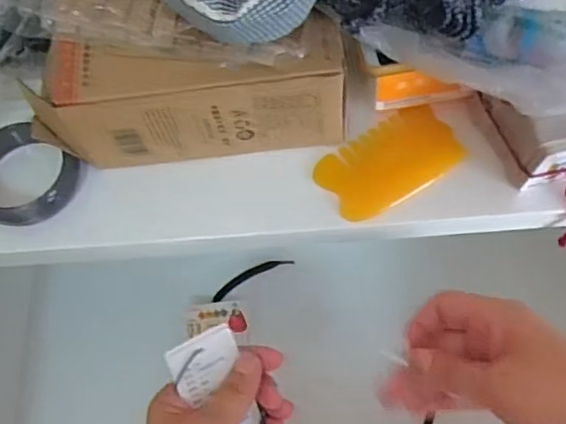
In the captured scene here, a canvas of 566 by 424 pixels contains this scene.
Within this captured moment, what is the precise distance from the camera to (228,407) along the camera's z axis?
1.175 ft

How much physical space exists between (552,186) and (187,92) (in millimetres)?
232

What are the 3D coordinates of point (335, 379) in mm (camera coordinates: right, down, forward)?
(47, 148, 554)

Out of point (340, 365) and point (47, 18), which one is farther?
point (340, 365)

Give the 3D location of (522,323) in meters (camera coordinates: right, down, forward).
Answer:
(0.130, 0.061, 0.339)

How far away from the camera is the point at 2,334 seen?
513 millimetres

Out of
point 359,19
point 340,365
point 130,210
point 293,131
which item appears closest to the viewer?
point 359,19

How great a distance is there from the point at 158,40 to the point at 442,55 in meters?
0.16

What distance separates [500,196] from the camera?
403mm

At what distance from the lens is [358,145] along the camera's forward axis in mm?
417

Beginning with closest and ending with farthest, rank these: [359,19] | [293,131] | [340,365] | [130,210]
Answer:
[359,19] < [293,131] < [130,210] < [340,365]

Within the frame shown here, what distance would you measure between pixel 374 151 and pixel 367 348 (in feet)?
0.73

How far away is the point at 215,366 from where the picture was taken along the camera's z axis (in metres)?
0.38

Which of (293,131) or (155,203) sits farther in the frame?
(155,203)

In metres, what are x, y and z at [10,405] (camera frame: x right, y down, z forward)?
(-0.217, 0.154, 0.510)

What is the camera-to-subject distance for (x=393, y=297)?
57.4cm

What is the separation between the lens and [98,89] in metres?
0.35

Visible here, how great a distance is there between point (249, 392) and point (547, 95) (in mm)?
237

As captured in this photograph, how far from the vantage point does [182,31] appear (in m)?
0.35

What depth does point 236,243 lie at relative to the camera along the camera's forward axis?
0.56 meters

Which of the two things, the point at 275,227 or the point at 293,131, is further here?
the point at 275,227

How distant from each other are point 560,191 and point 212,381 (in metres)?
0.24

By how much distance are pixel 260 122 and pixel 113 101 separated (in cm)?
8.7
